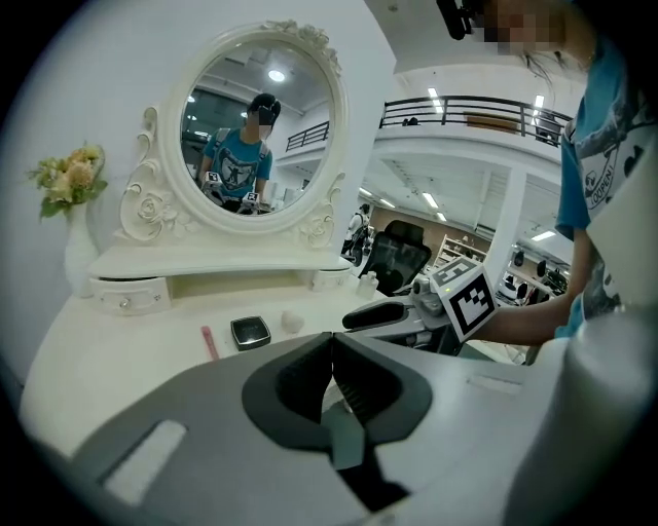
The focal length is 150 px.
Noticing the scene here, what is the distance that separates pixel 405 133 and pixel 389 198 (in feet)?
7.526

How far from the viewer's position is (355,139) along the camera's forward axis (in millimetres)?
525

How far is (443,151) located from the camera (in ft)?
5.725

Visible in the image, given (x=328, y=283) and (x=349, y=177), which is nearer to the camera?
(x=328, y=283)

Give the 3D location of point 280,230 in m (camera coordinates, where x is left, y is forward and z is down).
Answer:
(0.166, 0.480, -0.095)

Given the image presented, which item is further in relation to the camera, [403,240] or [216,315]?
[403,240]

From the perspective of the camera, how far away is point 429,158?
2.091 m

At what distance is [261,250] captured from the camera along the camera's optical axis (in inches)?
18.07

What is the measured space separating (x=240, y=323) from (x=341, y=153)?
604 mm

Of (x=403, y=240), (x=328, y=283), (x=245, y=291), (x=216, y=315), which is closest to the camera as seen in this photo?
(x=216, y=315)

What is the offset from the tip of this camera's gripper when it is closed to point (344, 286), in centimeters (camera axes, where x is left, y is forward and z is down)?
(-4.3, 49.2, 4.9)

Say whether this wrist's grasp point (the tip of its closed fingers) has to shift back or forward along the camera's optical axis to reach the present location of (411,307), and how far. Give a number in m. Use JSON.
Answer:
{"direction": "forward", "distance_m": 0.093}

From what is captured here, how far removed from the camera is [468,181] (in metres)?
2.305

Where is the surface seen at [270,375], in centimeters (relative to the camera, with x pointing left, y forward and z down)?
(2.6, 5.5, 5.0)

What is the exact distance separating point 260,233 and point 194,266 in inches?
8.30

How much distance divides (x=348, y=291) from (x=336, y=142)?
1.816ft

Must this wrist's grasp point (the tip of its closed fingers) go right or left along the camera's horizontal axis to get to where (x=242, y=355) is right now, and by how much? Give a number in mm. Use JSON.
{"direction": "left", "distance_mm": 56}

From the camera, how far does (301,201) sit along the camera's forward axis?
1.642ft

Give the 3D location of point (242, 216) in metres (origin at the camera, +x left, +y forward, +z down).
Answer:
(0.252, 0.393, -0.124)

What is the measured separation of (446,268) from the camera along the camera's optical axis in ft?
0.611

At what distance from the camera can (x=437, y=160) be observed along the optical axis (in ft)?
6.738

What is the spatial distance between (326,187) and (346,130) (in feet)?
0.751

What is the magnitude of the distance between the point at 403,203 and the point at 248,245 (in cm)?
488.7

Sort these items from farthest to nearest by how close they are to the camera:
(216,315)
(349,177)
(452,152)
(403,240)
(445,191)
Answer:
1. (445,191)
2. (452,152)
3. (403,240)
4. (349,177)
5. (216,315)

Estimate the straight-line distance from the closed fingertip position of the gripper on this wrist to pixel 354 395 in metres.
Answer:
0.045

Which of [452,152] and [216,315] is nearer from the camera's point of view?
[216,315]

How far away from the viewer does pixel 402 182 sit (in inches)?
138.80
